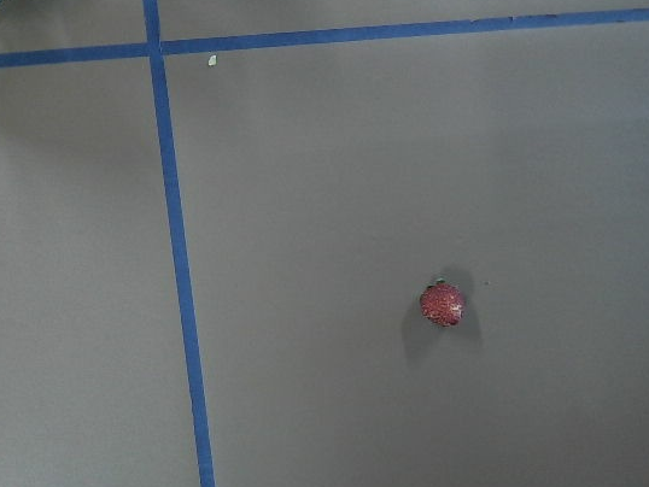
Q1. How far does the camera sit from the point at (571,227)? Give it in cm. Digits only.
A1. 43.0

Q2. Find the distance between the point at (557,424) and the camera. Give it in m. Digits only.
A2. 0.425

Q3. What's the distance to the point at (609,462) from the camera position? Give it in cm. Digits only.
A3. 42.8

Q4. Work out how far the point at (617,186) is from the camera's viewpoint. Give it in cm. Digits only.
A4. 43.4

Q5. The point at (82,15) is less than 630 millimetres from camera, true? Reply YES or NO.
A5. YES

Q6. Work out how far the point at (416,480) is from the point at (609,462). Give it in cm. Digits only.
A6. 15.5

